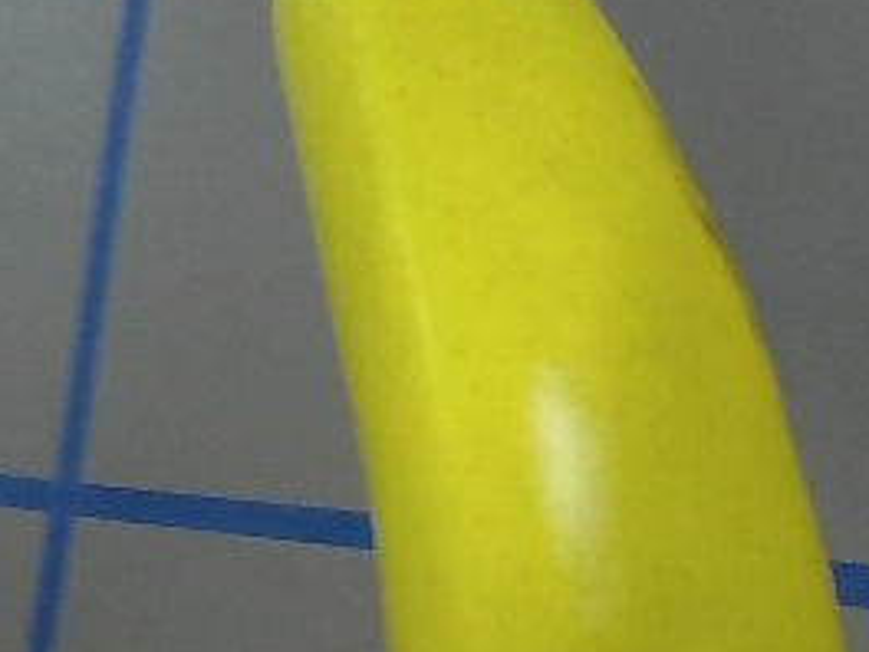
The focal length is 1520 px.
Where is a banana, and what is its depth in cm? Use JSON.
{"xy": [613, 637], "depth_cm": 10.5}
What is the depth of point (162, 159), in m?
0.478
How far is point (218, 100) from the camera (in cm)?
47.2
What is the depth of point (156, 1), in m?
0.493
